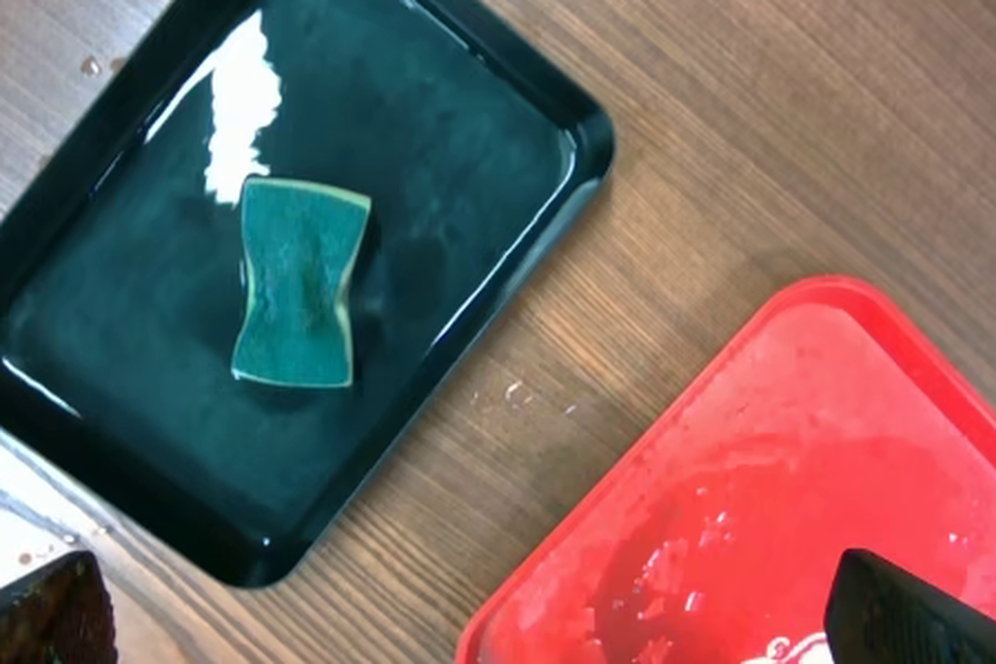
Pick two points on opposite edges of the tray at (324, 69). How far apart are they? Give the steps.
Physical size: about 19.4 cm
Opposite edges: (97, 103), (445, 375)
Apparent size = sqrt((445 - 97)^2 + (375 - 103)^2) = 442 px
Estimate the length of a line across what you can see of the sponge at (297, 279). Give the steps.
Physical size: about 8.9 cm
Opposite edges: (288, 384), (307, 182)
Apparent size = sqrt((307 - 288)^2 + (384 - 182)^2) = 203 px
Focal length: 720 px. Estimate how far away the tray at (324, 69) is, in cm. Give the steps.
Depth = focal length * physical size / apparent size = 720 * 19.4 / 442 = 31.6 cm
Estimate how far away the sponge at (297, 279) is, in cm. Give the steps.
Depth = focal length * physical size / apparent size = 720 * 8.9 / 203 = 31.6 cm
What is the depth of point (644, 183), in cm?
36.1
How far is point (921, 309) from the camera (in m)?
0.381
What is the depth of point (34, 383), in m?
0.336
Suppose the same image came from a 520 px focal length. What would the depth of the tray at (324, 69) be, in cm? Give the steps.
Depth = focal length * physical size / apparent size = 520 * 19.4 / 442 = 22.8 cm
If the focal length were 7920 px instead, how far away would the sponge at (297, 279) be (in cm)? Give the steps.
Depth = focal length * physical size / apparent size = 7920 * 8.9 / 203 = 347.2 cm
